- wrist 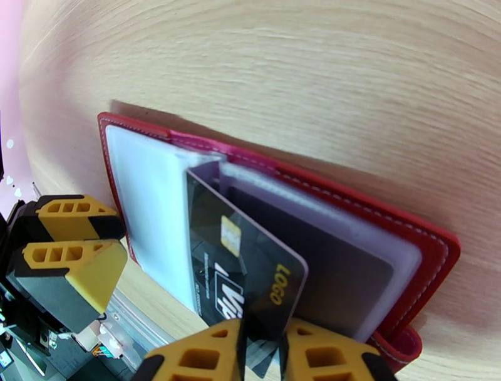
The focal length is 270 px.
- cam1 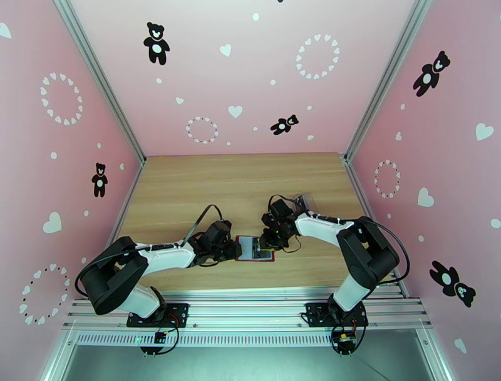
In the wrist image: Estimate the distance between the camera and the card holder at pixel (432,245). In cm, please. 5.7
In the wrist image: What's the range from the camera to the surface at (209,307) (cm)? 11.0
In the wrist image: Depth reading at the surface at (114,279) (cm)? 12.5
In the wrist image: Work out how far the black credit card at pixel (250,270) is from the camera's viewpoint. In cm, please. 7.7
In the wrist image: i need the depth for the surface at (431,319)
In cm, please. 6.8
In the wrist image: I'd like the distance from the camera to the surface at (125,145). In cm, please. 10.6
